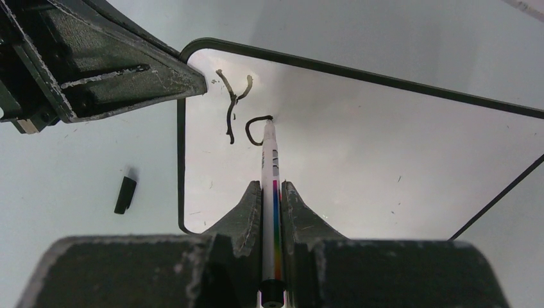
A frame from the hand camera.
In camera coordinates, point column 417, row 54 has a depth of 39 cm.
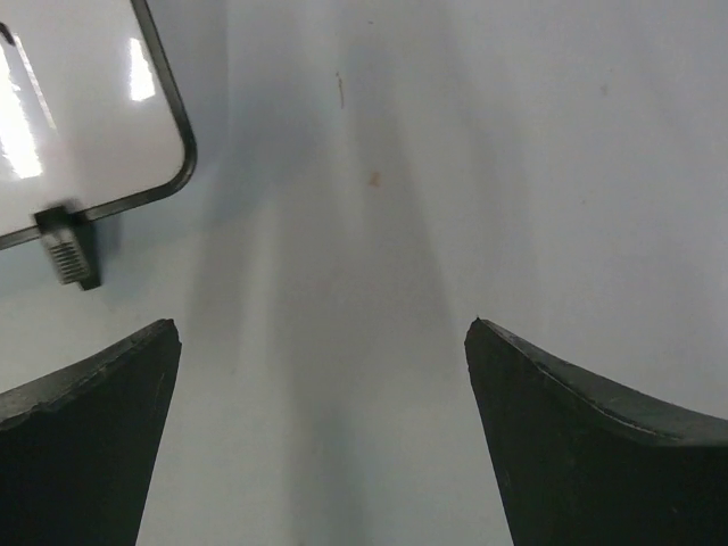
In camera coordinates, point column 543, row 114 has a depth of 26 cm.
